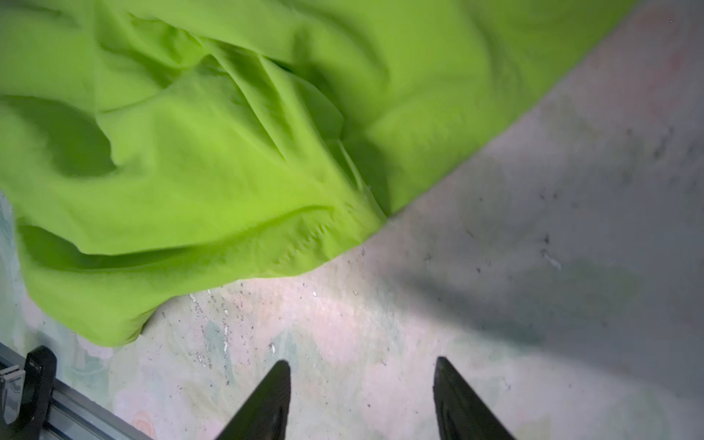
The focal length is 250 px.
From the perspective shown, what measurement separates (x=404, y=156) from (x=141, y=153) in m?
0.139

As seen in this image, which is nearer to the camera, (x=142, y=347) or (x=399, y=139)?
(x=399, y=139)

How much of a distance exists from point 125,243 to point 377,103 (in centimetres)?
16.9

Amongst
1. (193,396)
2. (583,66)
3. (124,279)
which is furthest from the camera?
(193,396)

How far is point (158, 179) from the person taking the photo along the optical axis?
0.131 m

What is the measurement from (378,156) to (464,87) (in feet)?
0.167

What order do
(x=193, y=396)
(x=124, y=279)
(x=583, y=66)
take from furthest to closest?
(x=193, y=396), (x=124, y=279), (x=583, y=66)

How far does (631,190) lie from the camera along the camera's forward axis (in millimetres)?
110

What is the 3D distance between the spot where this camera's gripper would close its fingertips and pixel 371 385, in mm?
70

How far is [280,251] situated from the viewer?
0.455ft

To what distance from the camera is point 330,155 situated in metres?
0.118

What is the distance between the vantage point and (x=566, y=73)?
11.4 centimetres

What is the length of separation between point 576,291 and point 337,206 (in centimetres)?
12.2

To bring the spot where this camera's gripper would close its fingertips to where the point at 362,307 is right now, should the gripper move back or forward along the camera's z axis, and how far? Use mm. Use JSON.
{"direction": "forward", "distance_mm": 55}

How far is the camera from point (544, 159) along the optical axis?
0.119 meters

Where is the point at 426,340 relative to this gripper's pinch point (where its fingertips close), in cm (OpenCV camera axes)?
(3.9, 0.9, 4.6)

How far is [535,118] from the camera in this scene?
0.118 meters

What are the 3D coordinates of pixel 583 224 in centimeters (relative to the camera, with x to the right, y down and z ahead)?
(10.5, -0.2, 11.6)

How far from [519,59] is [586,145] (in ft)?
0.158

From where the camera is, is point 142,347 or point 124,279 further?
point 142,347

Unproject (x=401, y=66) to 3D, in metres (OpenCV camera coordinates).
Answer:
(0.022, -0.076, 0.124)

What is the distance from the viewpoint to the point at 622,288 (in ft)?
0.373

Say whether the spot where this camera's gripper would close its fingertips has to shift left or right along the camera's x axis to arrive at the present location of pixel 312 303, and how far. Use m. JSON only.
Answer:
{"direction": "left", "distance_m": 0.028}

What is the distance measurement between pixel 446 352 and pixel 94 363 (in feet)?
1.020

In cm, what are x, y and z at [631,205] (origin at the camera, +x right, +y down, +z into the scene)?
(12.2, -1.0, 11.1)

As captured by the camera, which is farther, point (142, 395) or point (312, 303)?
point (142, 395)

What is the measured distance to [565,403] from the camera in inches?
4.85
